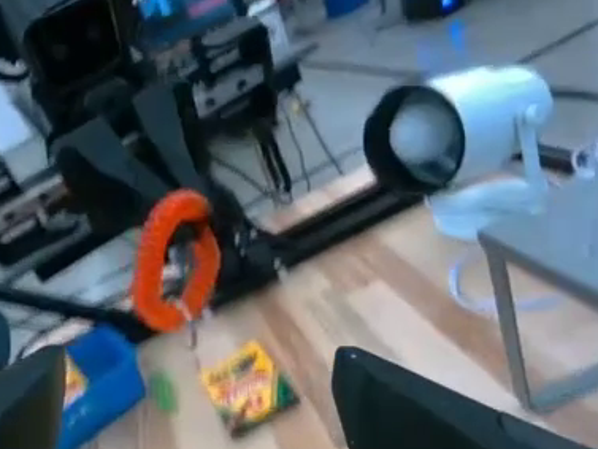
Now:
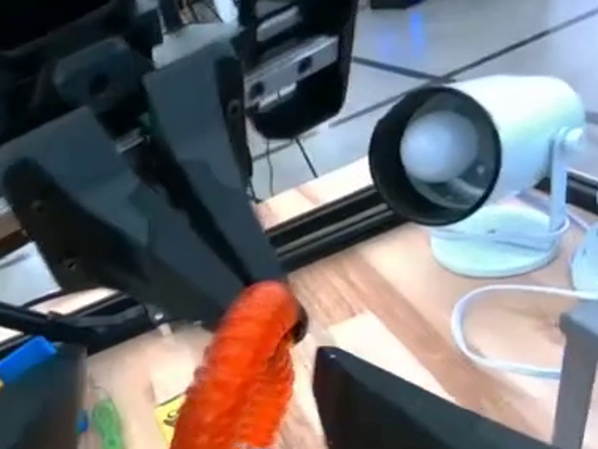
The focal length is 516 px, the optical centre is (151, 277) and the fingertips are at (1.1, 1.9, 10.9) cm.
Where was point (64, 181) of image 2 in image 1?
[89, 157]
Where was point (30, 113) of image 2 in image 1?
[71, 122]
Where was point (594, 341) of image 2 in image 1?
[498, 247]
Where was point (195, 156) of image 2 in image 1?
[162, 139]
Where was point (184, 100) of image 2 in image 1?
[155, 109]
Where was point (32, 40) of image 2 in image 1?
[72, 82]
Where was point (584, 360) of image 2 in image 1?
[498, 265]
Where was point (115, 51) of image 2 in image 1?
[118, 85]
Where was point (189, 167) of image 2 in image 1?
[158, 145]
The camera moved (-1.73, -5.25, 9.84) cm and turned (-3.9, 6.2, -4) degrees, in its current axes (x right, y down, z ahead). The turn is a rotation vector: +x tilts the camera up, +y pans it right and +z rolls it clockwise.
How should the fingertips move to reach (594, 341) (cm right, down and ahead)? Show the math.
Same point in image 1: (498, 247)
Lens distortion: small
Corrected for the turn = (498, 247) rotated by (3.9, -6.2, 4) degrees = (426, 236)
Disparity in x = 426 − 594 = -168 px
Pixels from centre = 426 − 151 = 275 px
Depth = (focal length × move right − pixels from centre × move ahead) ÷ disparity = (516 × (-1.73) − 275 × 9.84) ÷ (-168) = (-892.68 − 2706) ÷ (-168) = -3598.68 ÷ (-168) = 21.4 cm
Right of the camera ≈ 18.6 cm
Down from the camera ≈ 2.7 cm
From the fingertips = (right, down, depth) − fingertips = (18.6, 2.7, 21.4) − (1.1, 1.9, 10.9) = (17.5, 0.8, 10.5) cm
Between the fingers? no
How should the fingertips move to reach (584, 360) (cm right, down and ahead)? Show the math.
Same point in image 1: (498, 265)
Lens distortion: small
Corrected for the turn = (498, 265) rotated by (3.9, -6.2, 4) degrees = (424, 253)
Disparity in x = 424 − 584 = -160 px
Pixels from centre = 424 − 151 = 273 px
Depth = (focal length × move right − pixels from centre × move ahead) ÷ disparity = (516 × (-1.73) − 273 × 9.84) ÷ (-160) = (-892.68 − 2686.32) ÷ (-160) = -3579 ÷ (-160) = 22.4 cm
Right of the camera ≈ 19.0 cm
Down from the camera ≈ 3.6 cm
From the fingertips = (right, down, depth) − fingertips = (19.0, 3.6, 22.4) − (1.1, 1.9, 10.9) = (17.9, 1.7, 11.5) cm
Between the fingers? no
